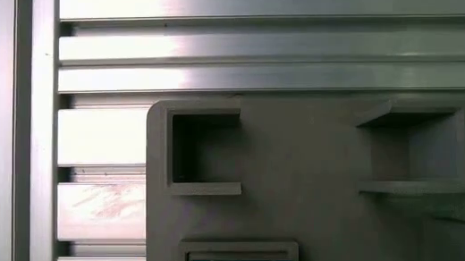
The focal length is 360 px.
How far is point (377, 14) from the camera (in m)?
0.191
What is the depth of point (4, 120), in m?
0.192
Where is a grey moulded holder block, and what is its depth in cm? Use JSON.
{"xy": [420, 141], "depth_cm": 16.9}
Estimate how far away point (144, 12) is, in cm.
19.3
